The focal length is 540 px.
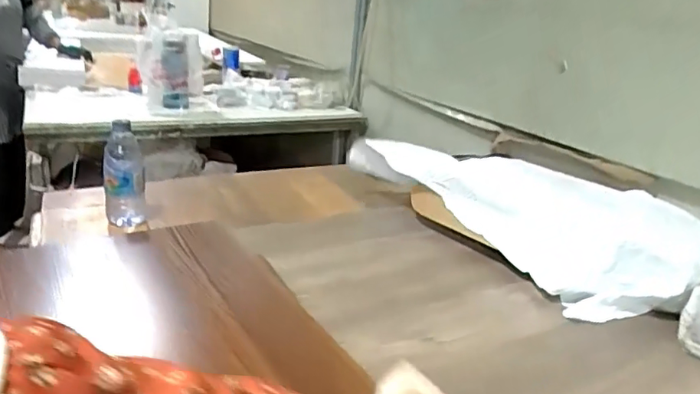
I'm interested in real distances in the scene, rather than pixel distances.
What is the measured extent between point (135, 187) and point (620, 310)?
0.82 metres

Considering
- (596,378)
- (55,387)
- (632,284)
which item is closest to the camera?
(55,387)

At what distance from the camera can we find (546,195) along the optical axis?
1066 mm

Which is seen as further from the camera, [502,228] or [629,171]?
[629,171]

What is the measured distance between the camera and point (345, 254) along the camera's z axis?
0.93 meters

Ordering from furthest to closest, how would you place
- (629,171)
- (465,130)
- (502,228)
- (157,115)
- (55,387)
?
(157,115), (465,130), (629,171), (502,228), (55,387)

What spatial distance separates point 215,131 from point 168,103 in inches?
9.20

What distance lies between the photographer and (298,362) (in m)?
0.62

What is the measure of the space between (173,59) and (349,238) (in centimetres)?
106.7

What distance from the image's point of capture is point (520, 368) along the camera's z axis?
66.7 centimetres

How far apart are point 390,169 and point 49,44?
148.5 cm

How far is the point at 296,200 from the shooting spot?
117.1cm

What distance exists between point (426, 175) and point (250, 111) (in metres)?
0.99

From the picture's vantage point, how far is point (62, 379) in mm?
274

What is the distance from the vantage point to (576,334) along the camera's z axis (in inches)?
29.99

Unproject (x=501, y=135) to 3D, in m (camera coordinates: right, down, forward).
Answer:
(0.404, -0.165, 1.433)

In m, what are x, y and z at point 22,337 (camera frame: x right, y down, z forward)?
(-0.170, 0.073, 0.279)

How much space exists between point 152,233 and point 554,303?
0.64 m

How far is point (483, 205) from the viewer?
40.36 inches

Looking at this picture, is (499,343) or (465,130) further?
(465,130)

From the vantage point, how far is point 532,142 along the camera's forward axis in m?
1.36

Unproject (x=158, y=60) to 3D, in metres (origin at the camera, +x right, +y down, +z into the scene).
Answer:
(-0.594, -0.425, 1.666)

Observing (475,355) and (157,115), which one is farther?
(157,115)
